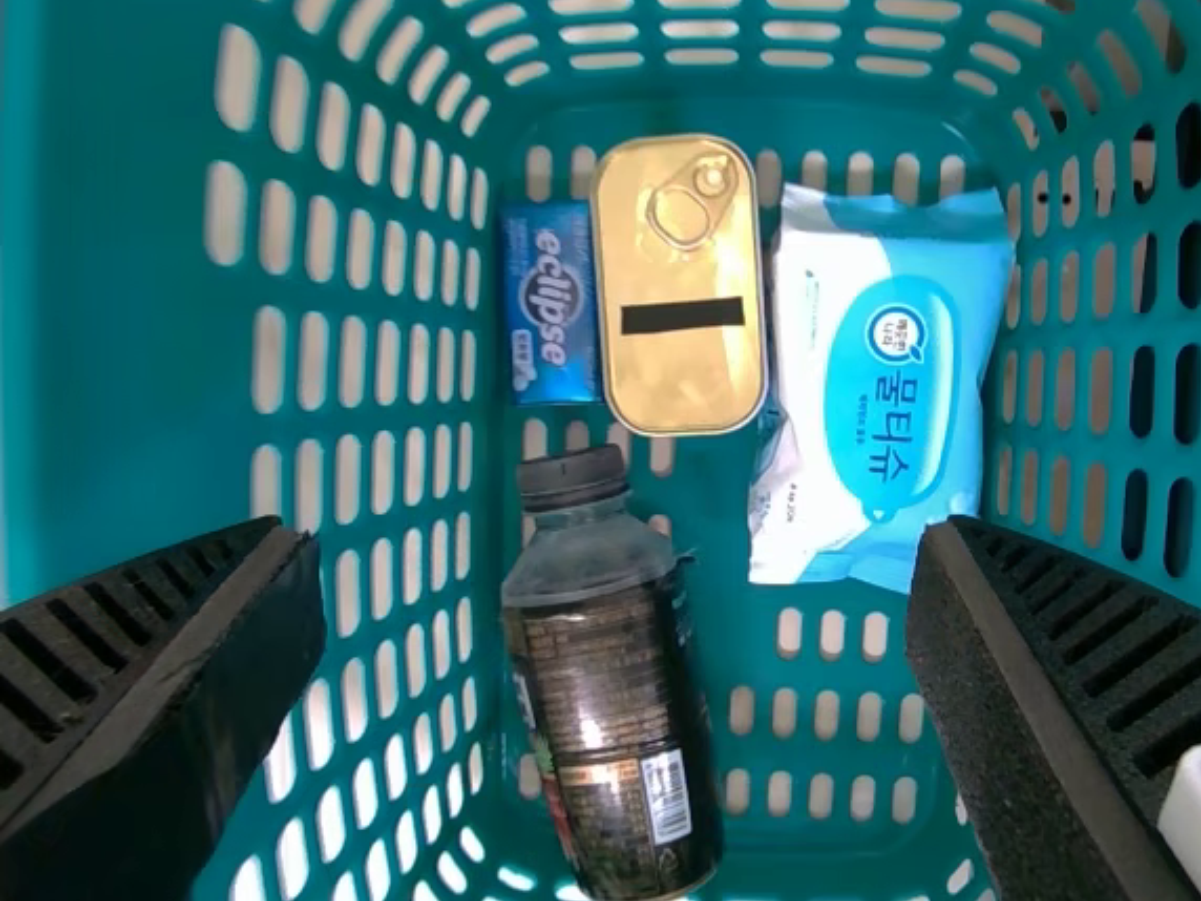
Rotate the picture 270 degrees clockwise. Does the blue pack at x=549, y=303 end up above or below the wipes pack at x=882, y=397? below
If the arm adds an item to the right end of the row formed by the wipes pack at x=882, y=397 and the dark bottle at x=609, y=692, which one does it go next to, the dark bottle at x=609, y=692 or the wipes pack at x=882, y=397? the wipes pack
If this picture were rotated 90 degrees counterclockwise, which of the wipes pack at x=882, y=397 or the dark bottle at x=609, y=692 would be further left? the wipes pack
